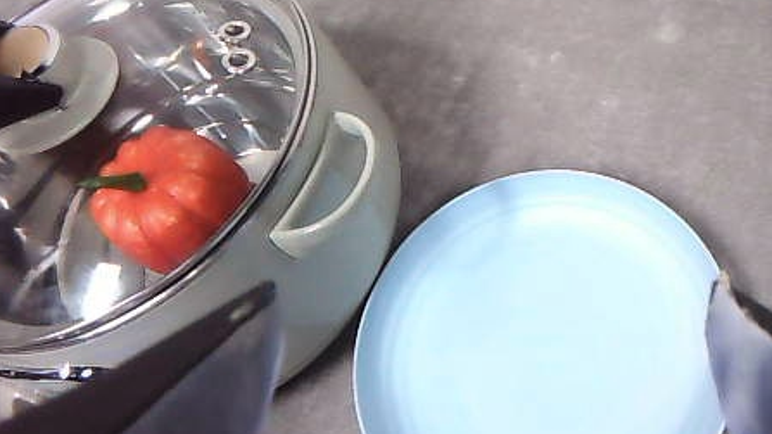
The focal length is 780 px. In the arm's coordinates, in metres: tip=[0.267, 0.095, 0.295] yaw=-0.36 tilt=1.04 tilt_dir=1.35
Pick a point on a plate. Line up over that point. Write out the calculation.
Plate: at (534, 344)
Going straight down, the gripper lands: below the picture
Error right in the picture ~ -0.040 m
Error up in the picture ~ 0.111 m
Picture right, in the arm's axes = (cos(yaw), sin(yaw)) = (cos(-0.36), sin(-0.36)) = (0.936, -0.352)
Picture up, in the arm's axes = (-sin(yaw), cos(yaw)) = (0.352, 0.936)
Move = error right * picture right + error up * picture up = -0.040 * (0.936, -0.352) + 0.111 * (0.352, 0.936) = (0.002, 0.118) m
New position = tip + move = (0.267, 0.095) + (0.002, 0.118) = (0.269, 0.213) m
Length of the move = sqrt(0.002**2 + 0.118**2) = 0.118 m
Lined up to begin with (within 0.02 m)? 0.118 >= 0.02, so no
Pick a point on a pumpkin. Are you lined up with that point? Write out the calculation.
Pumpkin: at (168, 192)
Going straight down, the gripper lands: below the picture
Error right in the picture ~ -0.215 m
Error up in the picture ~ 0.170 m
Picture right, in the arm's axes = (cos(yaw), sin(yaw)) = (cos(-0.36), sin(-0.36)) = (0.936, -0.352)
Picture up, in the arm's axes = (-sin(yaw), cos(yaw)) = (0.352, 0.936)
Move = error right * picture right + error up * picture up = -0.215 * (0.936, -0.352) + 0.170 * (0.352, 0.936) = (-0.141, 0.235) m
New position = tip + move = (0.267, 0.095) + (-0.141, 0.235) = (0.126, 0.330) m
Length of the move = sqrt((-0.141)**2 + 0.235**2) = 0.274 m
Lined up (within 0.02 m)? 0.274 >= 0.02, so no
